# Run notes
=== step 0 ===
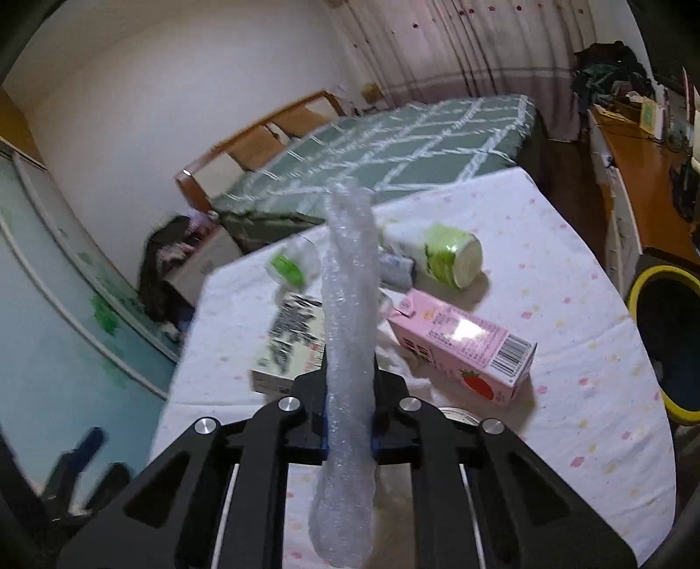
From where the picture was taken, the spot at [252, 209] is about 149.7 cm away.
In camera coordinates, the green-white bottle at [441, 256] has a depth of 24.9 cm.
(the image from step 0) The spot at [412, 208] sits 38.4 cm from the camera.
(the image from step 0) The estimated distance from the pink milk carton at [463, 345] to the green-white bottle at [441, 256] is 10.4 cm.
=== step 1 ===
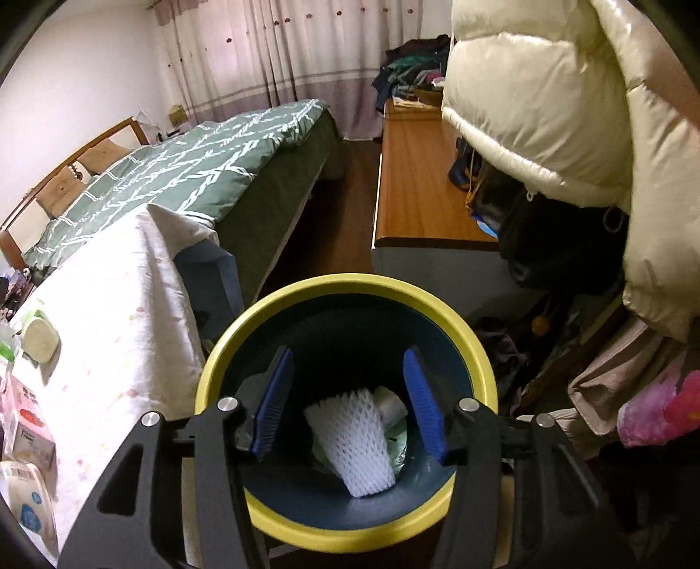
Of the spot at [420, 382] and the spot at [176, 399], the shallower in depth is the spot at [420, 382].
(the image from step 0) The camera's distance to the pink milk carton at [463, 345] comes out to 17.3 cm.
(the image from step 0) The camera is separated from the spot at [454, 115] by 134.3 cm.
